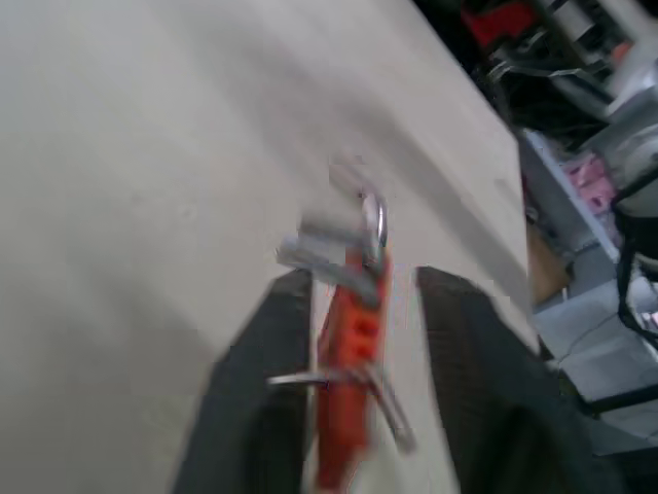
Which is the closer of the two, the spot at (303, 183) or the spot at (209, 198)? The spot at (209, 198)
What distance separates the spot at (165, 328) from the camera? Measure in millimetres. 109 millimetres
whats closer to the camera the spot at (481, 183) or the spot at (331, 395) The spot at (331, 395)
